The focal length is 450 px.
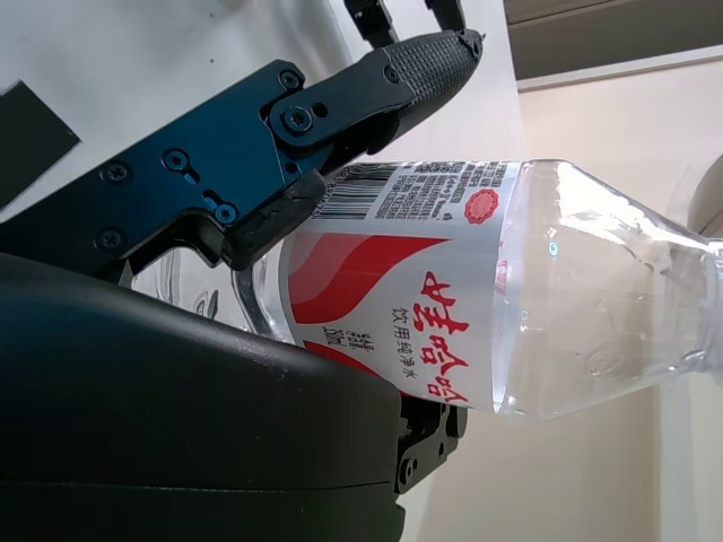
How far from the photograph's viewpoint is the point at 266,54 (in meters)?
0.29

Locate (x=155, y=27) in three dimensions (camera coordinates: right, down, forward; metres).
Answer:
(-0.110, -0.125, 0.224)

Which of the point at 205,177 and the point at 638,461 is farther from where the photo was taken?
the point at 638,461

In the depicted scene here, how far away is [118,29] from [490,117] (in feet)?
2.10

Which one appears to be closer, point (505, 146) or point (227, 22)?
point (227, 22)

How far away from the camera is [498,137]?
78.3cm

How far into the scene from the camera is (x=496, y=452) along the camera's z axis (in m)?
0.71

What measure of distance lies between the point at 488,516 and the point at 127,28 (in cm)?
73.6

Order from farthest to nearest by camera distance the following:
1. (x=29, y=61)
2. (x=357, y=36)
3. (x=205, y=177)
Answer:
1. (x=357, y=36)
2. (x=29, y=61)
3. (x=205, y=177)

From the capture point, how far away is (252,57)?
0.918 feet

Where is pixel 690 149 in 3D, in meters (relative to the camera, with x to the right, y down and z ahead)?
(0.646, -0.248, 0.888)

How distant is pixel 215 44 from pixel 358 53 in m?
0.16

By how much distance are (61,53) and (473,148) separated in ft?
1.88

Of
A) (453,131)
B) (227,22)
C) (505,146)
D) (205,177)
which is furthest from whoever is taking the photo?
(505,146)

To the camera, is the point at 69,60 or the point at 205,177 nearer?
the point at 205,177

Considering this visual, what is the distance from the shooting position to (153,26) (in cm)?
22.4

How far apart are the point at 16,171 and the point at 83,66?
57 millimetres

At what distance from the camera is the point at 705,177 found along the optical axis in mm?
815

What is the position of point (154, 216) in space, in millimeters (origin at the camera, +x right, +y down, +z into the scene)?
(-35, -9, 72)

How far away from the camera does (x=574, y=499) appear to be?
651mm

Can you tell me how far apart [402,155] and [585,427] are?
0.52 m

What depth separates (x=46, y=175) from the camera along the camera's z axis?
0.19m

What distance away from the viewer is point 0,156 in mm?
173
